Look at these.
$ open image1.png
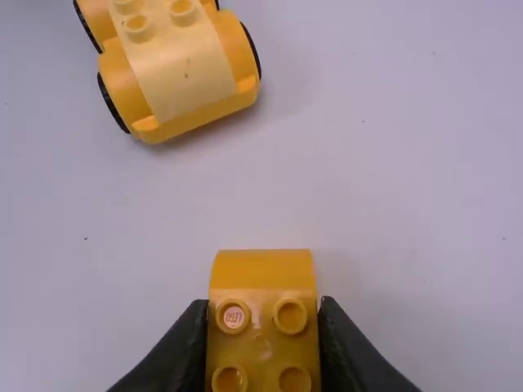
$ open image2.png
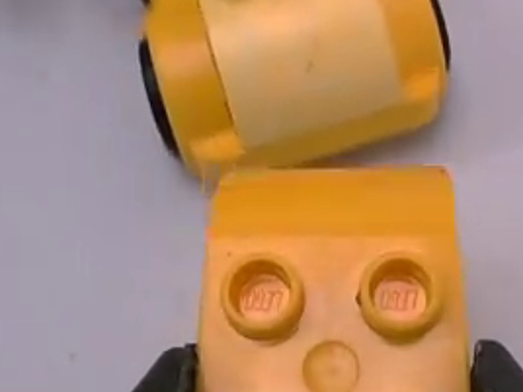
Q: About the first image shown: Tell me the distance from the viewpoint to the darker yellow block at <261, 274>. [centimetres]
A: 9 cm
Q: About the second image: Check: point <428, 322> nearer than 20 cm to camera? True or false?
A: true
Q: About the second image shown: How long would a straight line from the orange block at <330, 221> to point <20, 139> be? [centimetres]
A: 11 cm
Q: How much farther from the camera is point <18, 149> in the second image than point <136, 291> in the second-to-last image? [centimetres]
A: 6 cm
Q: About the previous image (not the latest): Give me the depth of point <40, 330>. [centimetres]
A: 11 cm
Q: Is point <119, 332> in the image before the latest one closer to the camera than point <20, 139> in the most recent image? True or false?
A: true
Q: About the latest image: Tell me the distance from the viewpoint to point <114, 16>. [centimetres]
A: 20 cm
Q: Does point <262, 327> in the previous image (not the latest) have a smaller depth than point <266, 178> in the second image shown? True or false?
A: true
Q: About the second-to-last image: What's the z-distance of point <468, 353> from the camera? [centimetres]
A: 10 cm
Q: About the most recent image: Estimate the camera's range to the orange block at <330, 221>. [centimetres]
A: 10 cm
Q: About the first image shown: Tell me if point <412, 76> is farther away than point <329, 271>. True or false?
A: true
